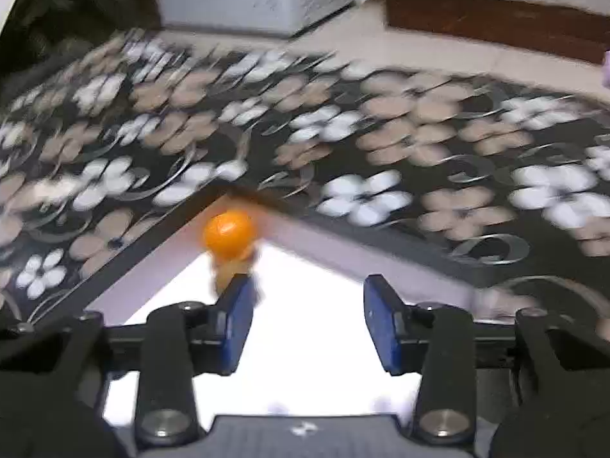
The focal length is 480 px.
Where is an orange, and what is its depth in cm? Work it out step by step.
Pixel: (229, 236)
Edge pixels: (206, 248), (254, 224)
Apparent size = sqrt((254 - 206)^2 + (248 - 224)^2) = 54 px
True size ≈ 3.2 cm
Depth = focal length * true size / apparent size = 480 * 3.2 / 54 = 28.4 cm
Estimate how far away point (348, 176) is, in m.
0.350
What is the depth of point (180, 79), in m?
0.540
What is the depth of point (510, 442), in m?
0.048
